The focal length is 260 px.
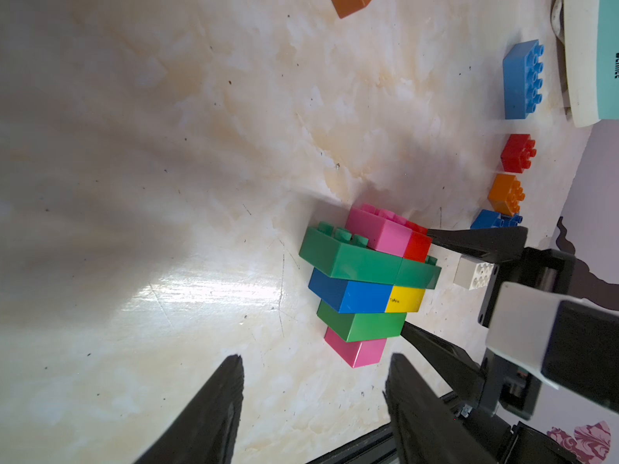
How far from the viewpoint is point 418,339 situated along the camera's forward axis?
0.662 ft

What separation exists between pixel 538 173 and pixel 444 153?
306mm

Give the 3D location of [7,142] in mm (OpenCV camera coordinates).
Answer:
(-96, -27, 83)

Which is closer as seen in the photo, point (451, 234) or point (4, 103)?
point (4, 103)

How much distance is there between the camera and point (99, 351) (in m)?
0.115

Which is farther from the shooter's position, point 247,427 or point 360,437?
point 360,437

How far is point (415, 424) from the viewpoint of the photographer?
0.240 feet

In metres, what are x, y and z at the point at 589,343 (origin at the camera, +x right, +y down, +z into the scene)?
(0.105, 0.039, 0.098)

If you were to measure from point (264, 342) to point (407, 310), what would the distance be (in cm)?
10.8

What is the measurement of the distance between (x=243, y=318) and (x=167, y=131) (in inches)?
3.92

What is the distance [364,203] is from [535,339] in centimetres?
11.4

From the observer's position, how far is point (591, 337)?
0.098 meters

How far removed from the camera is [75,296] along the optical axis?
105mm

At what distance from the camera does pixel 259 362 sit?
17.1cm

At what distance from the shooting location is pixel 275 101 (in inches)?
5.12

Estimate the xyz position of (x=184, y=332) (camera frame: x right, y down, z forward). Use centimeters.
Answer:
(-6.4, 4.7, 13.5)

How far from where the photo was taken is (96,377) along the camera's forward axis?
0.117 m

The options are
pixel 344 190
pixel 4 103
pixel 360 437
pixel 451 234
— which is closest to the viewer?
pixel 4 103

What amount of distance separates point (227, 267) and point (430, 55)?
199 mm

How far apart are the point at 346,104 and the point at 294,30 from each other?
47mm

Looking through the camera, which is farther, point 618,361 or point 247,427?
point 247,427

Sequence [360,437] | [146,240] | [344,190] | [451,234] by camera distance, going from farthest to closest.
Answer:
[360,437] > [451,234] > [344,190] > [146,240]

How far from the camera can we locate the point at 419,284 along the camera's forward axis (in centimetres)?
20.1
